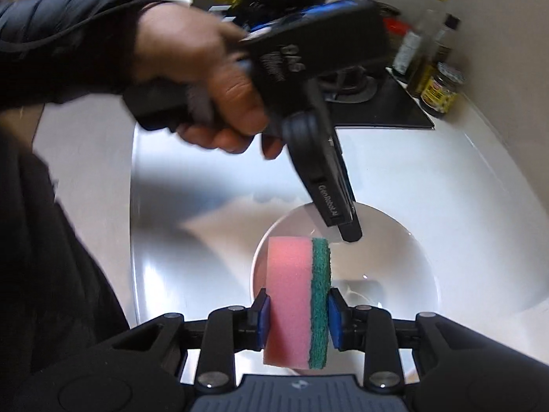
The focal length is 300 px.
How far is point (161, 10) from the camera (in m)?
0.147
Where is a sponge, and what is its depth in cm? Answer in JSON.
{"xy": [298, 262], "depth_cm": 14.3}
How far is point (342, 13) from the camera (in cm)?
12.8
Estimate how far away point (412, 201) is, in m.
0.388
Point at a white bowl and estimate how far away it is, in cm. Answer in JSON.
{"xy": [385, 270], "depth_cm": 28.5}
